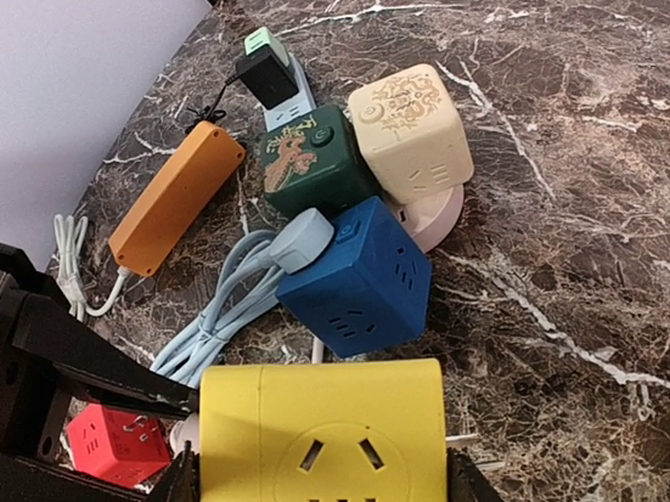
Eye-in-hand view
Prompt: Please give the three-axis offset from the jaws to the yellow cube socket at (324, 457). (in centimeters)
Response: 0.3 centimetres left / 1.1 centimetres up / 0.2 centimetres back

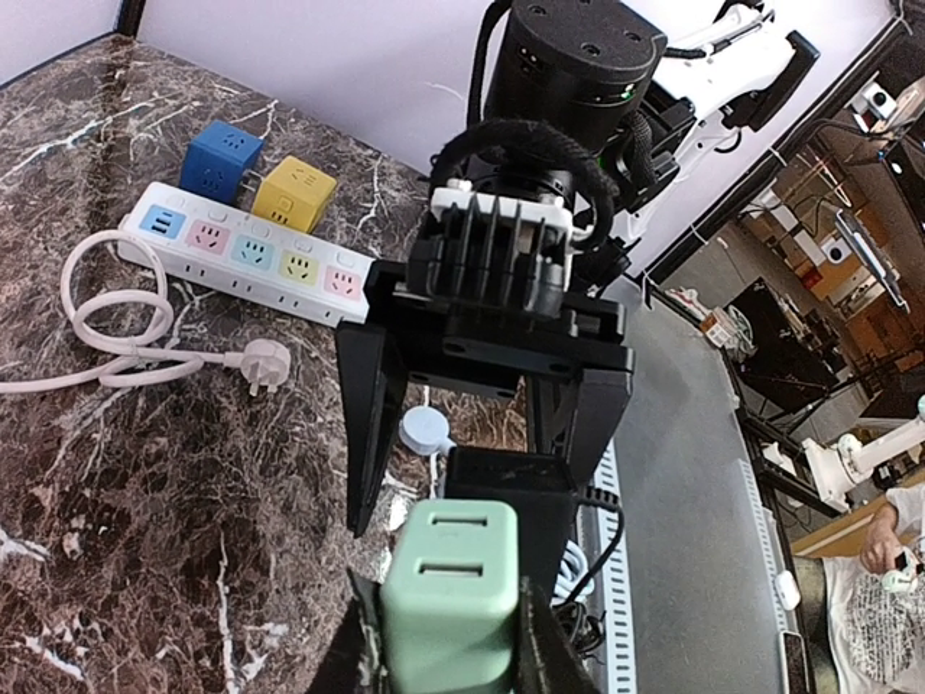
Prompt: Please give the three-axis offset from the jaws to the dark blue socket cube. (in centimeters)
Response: 21.3 centimetres left / 9.1 centimetres up / 37.5 centimetres forward

